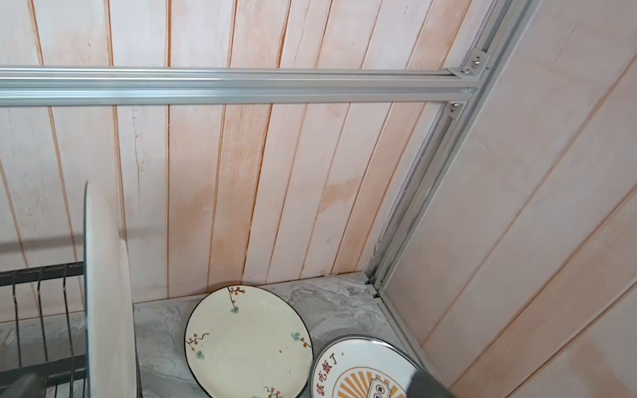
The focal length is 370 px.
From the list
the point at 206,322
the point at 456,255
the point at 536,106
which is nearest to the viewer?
the point at 536,106

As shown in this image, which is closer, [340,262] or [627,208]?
[627,208]

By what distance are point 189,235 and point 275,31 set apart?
0.318m

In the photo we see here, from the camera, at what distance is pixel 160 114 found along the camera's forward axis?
440 millimetres

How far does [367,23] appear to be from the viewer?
0.493 m

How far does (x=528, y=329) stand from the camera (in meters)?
0.593

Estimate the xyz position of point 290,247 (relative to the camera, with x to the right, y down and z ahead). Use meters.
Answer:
(-0.056, 0.082, 0.689)

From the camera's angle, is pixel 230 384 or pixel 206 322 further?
pixel 206 322

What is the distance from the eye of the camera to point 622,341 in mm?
507

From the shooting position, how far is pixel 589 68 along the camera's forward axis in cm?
50.0

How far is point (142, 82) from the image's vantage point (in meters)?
0.363

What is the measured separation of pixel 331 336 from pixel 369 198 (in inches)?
9.03

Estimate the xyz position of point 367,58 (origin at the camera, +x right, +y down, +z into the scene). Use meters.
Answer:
(0.059, -0.177, 0.523)

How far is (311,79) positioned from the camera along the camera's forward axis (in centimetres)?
45.3

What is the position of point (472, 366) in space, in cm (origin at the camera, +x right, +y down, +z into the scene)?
(22.5, 24.2, 67.3)

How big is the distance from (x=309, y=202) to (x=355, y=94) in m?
0.206

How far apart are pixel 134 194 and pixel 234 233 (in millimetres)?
183

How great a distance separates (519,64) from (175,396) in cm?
62.1

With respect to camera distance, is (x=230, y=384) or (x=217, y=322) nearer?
(x=230, y=384)

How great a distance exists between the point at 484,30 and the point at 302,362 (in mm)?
504

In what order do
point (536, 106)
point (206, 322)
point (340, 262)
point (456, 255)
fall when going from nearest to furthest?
1. point (536, 106)
2. point (206, 322)
3. point (456, 255)
4. point (340, 262)

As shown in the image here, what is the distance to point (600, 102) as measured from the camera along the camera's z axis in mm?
497

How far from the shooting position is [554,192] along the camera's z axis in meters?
0.545
